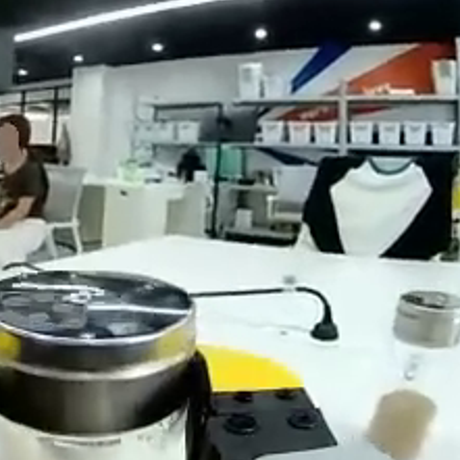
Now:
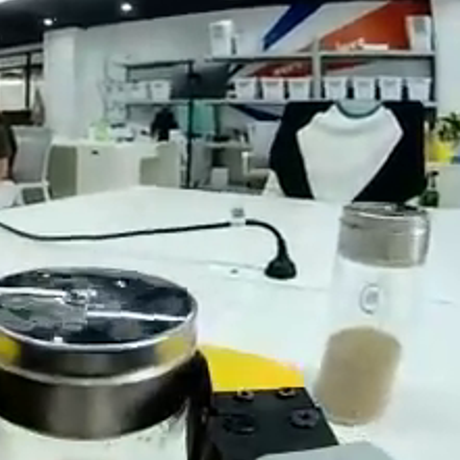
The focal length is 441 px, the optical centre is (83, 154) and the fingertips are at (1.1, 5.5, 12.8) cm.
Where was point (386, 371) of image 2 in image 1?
[420, 428]
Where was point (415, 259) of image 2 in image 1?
[453, 336]
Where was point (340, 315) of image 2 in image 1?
[381, 379]
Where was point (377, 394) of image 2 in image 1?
[411, 448]
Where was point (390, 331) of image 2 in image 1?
[427, 394]
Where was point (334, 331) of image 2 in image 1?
[382, 396]
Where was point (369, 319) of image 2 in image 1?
[409, 384]
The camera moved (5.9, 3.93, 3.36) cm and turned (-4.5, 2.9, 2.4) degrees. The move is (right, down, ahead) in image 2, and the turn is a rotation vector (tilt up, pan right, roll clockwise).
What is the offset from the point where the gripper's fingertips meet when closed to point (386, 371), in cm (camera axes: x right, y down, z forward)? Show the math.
Match in image 1: (420, 428)
Lens distortion: too large to triangulate
Estimated depth ≈ 17.7 cm
Right of the camera ≈ 16.6 cm
Down from the camera ≈ 11.9 cm
From the fingertips = (right, down, depth) - fingertips = (16.6, 11.9, 17.7) - (1.1, 5.5, 12.8) = (15.5, 6.4, 4.9) cm
Between the fingers? no
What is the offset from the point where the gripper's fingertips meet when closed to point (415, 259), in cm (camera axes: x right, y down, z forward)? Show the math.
Match in image 1: (453, 336)
Lens distortion: too large to triangulate
Estimated depth ≈ 17.3 cm
Right of the camera ≈ 17.0 cm
Down from the camera ≈ 5.3 cm
From the fingertips = (right, down, depth) - fingertips = (17.0, 5.3, 17.3) - (1.1, 5.5, 12.8) = (15.9, -0.2, 4.5) cm
Between the fingers? no
